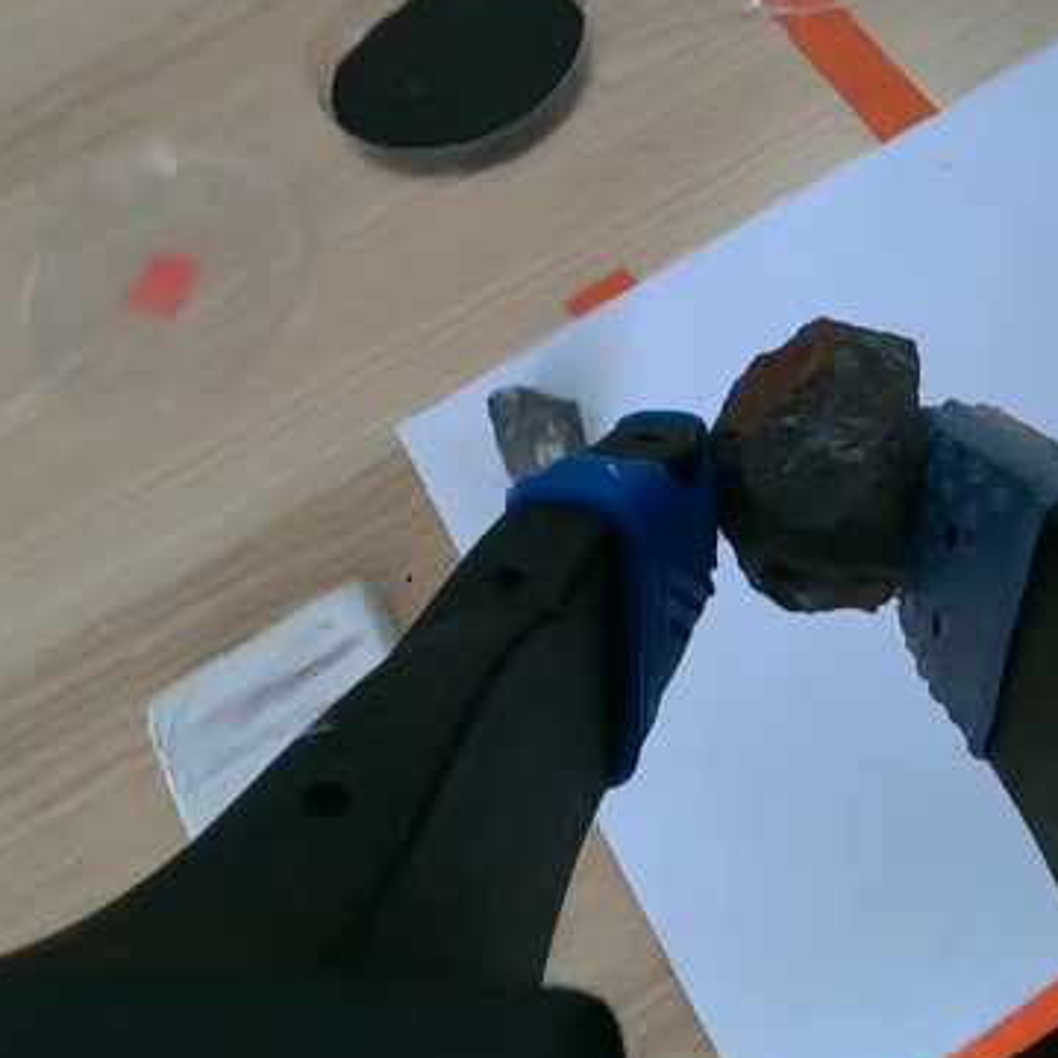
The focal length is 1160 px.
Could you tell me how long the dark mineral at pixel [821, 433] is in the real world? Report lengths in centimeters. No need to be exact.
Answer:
3 cm
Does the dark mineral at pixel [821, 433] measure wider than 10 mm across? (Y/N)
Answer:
Y
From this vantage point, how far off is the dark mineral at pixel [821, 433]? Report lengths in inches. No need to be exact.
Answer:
5 in
